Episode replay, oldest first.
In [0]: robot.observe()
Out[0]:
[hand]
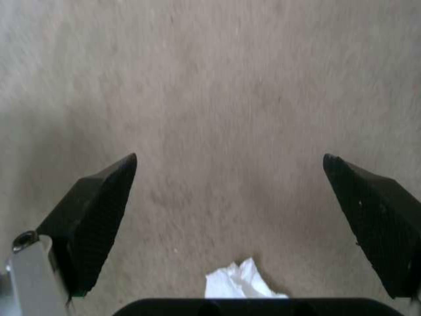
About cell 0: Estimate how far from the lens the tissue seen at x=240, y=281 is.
around 245 millimetres
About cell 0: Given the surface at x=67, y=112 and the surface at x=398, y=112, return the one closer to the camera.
the surface at x=398, y=112
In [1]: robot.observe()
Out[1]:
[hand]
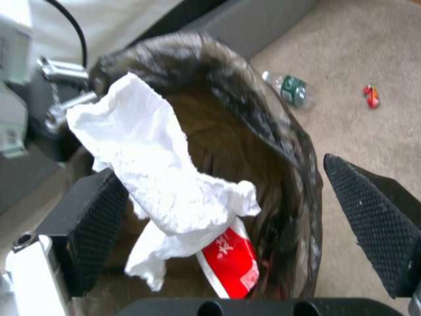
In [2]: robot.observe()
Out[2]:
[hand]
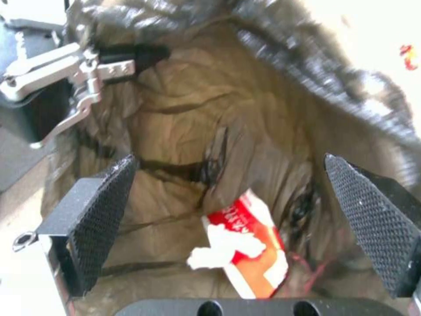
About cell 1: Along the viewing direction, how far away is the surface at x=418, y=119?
around 540 millimetres
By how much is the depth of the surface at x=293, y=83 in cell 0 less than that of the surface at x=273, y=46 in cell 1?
597 millimetres
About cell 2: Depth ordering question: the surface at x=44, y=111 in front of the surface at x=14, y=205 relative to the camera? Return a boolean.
true
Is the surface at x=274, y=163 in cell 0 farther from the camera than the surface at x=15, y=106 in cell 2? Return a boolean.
true
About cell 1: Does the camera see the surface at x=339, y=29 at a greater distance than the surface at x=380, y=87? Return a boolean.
true
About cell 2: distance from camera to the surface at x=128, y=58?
around 203 millimetres
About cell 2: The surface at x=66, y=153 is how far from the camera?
around 216 millimetres
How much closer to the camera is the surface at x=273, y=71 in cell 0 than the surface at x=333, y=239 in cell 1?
193 millimetres
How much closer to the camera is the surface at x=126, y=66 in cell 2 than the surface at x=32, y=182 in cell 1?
581 millimetres
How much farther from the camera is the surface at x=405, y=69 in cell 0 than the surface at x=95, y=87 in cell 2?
49 millimetres
